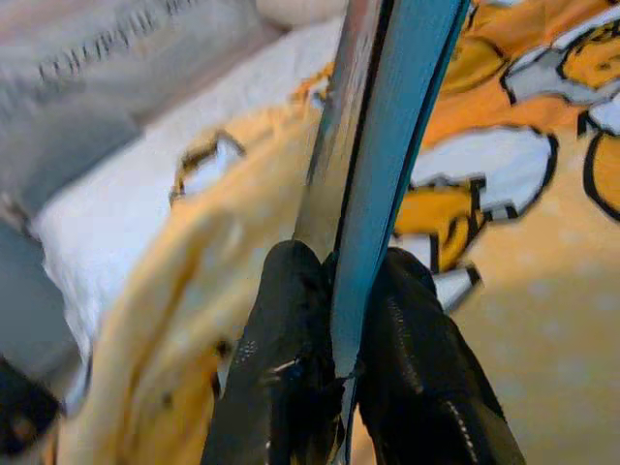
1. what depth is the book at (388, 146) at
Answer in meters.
0.062 meters
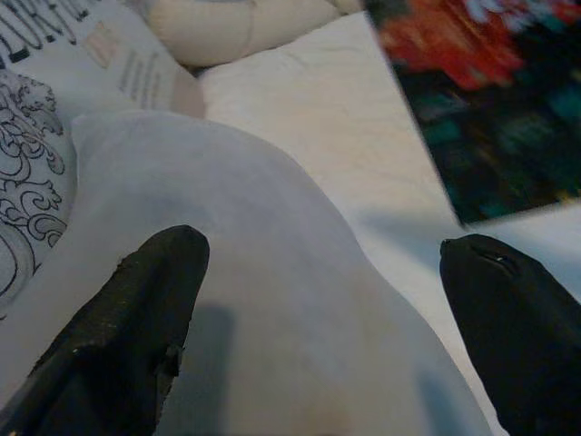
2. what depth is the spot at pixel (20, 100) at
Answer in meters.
0.299 meters
